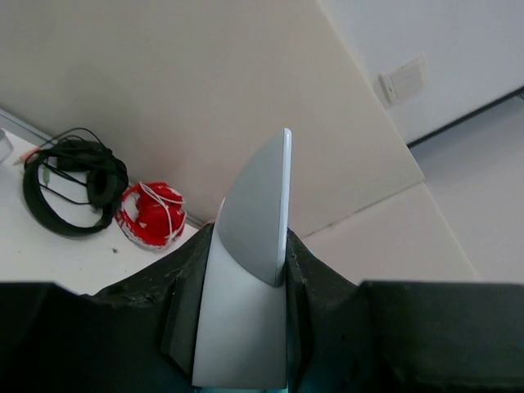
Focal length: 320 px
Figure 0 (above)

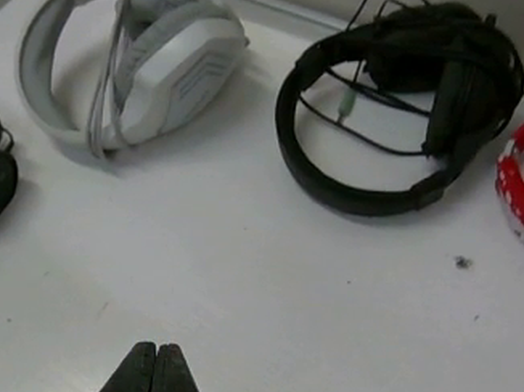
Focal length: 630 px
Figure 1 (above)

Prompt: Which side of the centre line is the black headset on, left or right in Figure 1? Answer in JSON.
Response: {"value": "right"}

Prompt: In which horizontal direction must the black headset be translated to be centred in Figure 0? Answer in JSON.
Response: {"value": "right"}

